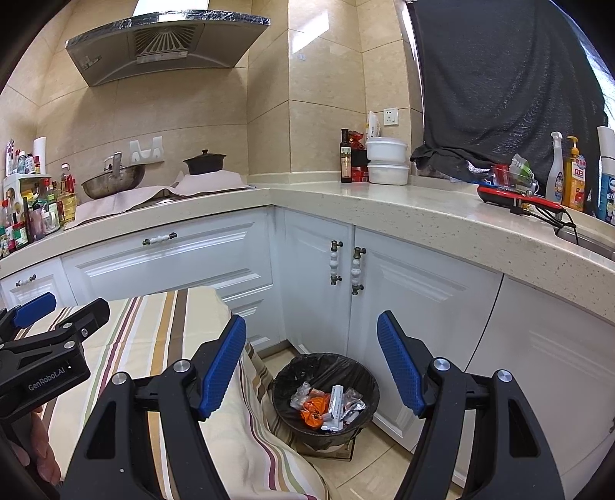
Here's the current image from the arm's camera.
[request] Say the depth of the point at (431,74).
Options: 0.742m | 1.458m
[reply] 0.742m
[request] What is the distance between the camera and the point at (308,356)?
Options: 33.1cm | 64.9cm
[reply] 64.9cm
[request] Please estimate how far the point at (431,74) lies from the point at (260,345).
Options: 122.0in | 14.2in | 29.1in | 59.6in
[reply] 59.6in
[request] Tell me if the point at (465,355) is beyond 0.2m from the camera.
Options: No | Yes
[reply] Yes
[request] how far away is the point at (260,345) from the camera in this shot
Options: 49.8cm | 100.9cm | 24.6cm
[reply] 100.9cm
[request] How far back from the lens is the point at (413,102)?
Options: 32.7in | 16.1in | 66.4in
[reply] 32.7in
